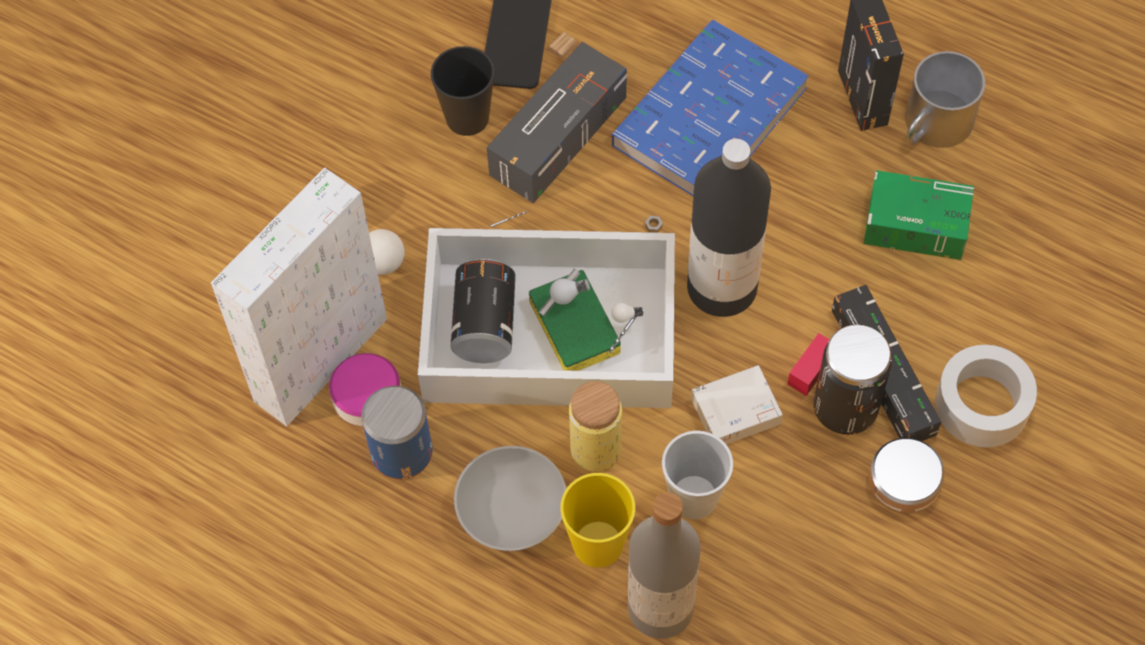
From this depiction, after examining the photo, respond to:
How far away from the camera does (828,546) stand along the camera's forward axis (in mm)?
2331

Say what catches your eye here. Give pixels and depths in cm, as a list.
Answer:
- bulb (626, 312): 241.4 cm
- cup (598, 517): 233.7 cm

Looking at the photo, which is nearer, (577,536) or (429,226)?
(577,536)

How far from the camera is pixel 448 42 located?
267.3 centimetres

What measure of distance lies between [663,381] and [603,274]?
0.208m

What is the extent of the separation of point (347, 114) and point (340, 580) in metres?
0.646

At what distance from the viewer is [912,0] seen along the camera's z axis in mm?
2693

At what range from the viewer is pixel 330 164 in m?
2.586

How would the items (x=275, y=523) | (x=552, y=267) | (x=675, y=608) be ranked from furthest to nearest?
(x=552, y=267)
(x=275, y=523)
(x=675, y=608)

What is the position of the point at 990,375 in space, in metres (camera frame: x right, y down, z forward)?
(0.505, 0.064, 2.423)

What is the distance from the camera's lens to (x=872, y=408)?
2.342 meters

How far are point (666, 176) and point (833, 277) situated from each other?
25.1cm

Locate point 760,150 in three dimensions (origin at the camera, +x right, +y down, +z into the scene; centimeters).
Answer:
(24.2, -22.2, 258.6)

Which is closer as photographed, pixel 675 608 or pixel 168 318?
pixel 675 608

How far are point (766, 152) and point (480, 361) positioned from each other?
473 millimetres

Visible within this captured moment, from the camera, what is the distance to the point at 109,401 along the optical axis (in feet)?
7.982

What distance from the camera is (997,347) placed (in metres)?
2.394

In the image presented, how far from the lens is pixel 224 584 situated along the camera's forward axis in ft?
7.615
